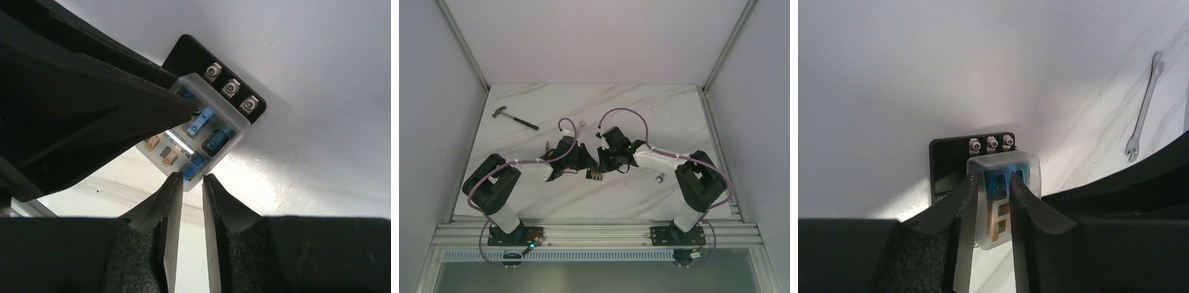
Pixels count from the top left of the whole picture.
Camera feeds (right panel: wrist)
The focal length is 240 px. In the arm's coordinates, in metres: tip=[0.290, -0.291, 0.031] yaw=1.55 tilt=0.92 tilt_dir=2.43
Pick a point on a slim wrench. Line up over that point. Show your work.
Slim wrench: at (1143, 110)
Spot straight below the gripper: (984, 176)
Gap right in the image ≈ 0.306 m
Gap up in the image ≈ 0.027 m
Image right, in the arm's axes = (cos(yaw), sin(yaw)) = (cos(1.55), sin(1.55)) = (0.021, 1.000)
Image up, in the arm's axes = (-sin(yaw), cos(yaw)) = (-1.000, 0.021)
Move = gap right × image right + gap up × image up = 0.306 × (0.021, 1.000) + 0.027 × (-1.000, 0.021) = (-0.021, 0.307) m
New position = tip + move = (0.290, -0.291) + (-0.021, 0.307) = (0.269, 0.016) m
Distance to move = √((-0.021)² + 0.307²) = 0.308 m
Lined up to begin with (within 0.02 m)? 0.308 ≥ 0.02, so no
